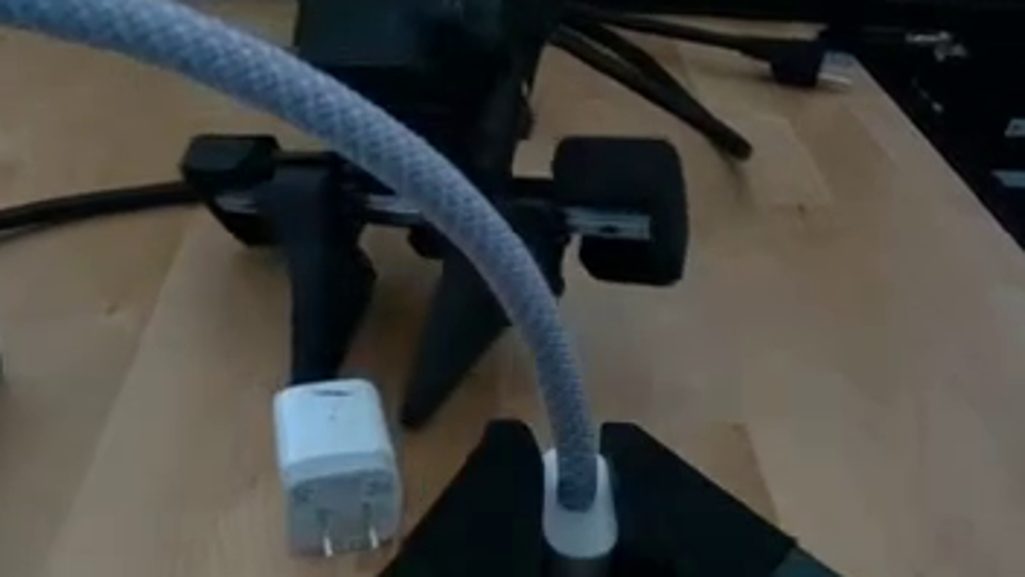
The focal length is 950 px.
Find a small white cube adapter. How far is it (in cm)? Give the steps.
Location: (339, 476)
Edges: (326, 384), (349, 549)
Apparent span = √((349 - 326)² + (549 - 384)²) = 167 px
Physical span ≈ 4.8 cm
Depth = focal length × physical span / apparent span = 950 × 4.8 / 167 = 27.3 cm
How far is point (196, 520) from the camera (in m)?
0.280
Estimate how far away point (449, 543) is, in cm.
7.4
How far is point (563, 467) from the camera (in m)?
0.086
